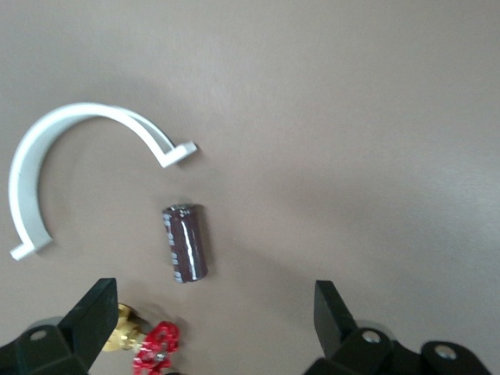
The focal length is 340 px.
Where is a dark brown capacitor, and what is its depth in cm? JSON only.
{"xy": [187, 243], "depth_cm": 28.0}
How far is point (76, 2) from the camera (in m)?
0.295
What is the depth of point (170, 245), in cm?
28.0
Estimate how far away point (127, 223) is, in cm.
31.0
